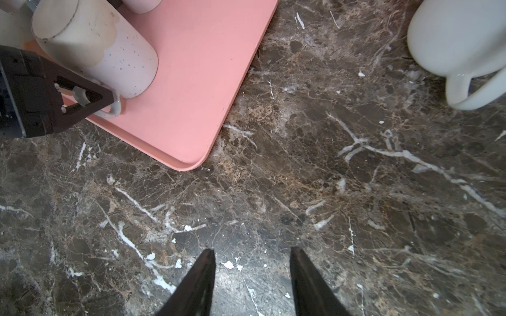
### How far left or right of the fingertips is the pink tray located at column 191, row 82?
It comes to 8.2 cm left.

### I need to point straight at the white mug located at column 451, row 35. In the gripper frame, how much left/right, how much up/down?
It's 17.3 cm right and 10.6 cm up.

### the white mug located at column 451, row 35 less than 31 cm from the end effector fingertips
Yes

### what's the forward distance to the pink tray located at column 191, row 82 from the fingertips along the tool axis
Roughly 20.4 cm ahead of the tips.

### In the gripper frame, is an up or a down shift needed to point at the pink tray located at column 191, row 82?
Shift up.

